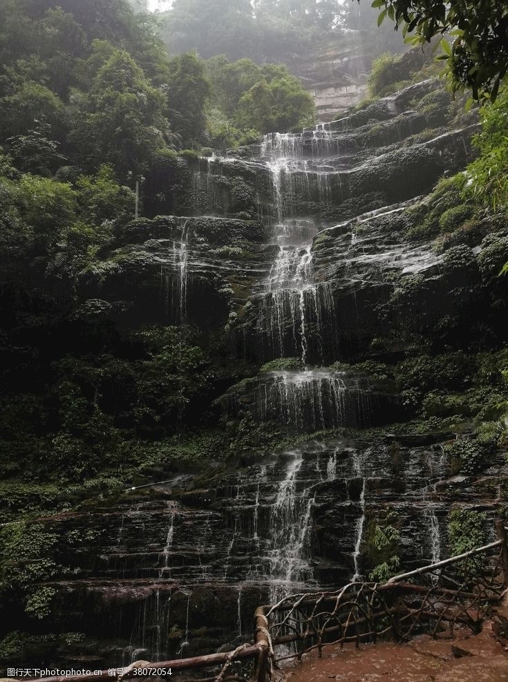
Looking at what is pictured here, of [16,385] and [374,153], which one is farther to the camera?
[374,153]

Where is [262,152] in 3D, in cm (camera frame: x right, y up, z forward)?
(43, 901, 2095)

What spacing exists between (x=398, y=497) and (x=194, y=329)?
952 centimetres

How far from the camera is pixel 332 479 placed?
27.9 feet

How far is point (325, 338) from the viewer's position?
13.5 m

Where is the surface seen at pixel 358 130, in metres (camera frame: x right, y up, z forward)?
(4.94, 9.95, 20.78)

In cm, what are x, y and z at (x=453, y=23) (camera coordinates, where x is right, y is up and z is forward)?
(133, 212, 294)

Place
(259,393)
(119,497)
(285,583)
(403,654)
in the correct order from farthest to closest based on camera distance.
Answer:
(259,393) > (119,497) > (285,583) > (403,654)

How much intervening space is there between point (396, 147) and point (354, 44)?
25585 mm

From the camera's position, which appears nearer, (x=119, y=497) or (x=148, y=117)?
(x=119, y=497)

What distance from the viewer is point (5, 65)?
17.8 meters

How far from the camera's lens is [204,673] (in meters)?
6.61

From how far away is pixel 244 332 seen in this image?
14148 mm

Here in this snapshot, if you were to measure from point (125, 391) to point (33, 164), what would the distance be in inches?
374

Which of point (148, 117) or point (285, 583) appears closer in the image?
point (285, 583)

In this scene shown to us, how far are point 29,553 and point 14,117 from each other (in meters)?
15.9

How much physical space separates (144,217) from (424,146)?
11.1 m

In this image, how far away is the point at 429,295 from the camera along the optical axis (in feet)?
40.3

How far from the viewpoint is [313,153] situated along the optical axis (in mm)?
20719

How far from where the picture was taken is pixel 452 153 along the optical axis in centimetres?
1603

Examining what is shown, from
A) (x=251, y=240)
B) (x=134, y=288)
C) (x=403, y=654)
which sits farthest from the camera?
(x=251, y=240)

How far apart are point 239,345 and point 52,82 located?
49.0 feet

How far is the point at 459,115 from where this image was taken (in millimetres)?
16859
